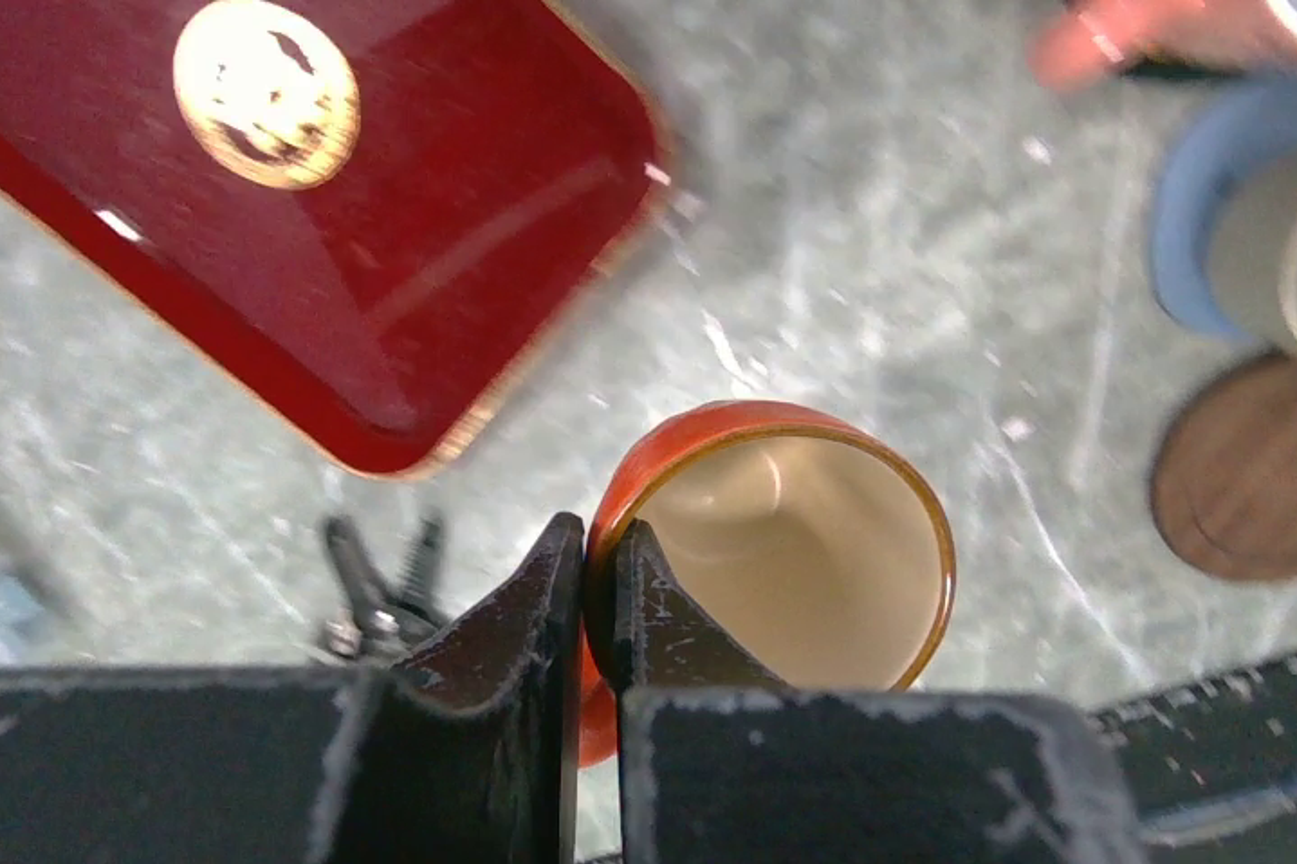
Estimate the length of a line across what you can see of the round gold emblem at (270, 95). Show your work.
Actual size ~ 6.4 cm
Edge pixels: (176, 48), (355, 138)
Size in pixels = sqrt((355 - 176)**2 + (138 - 48)**2) = 200 px
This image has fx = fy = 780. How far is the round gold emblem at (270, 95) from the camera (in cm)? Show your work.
Distance = focal length * actual size / size in pixels = 780 * 6.4 / 200 = 25.0 cm
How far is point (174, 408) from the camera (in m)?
0.301
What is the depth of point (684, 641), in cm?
8.6
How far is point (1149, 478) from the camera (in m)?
0.283
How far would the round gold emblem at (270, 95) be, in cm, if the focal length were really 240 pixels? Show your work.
Distance = focal length * actual size / size in pixels = 240 * 6.4 / 200 = 7.7 cm
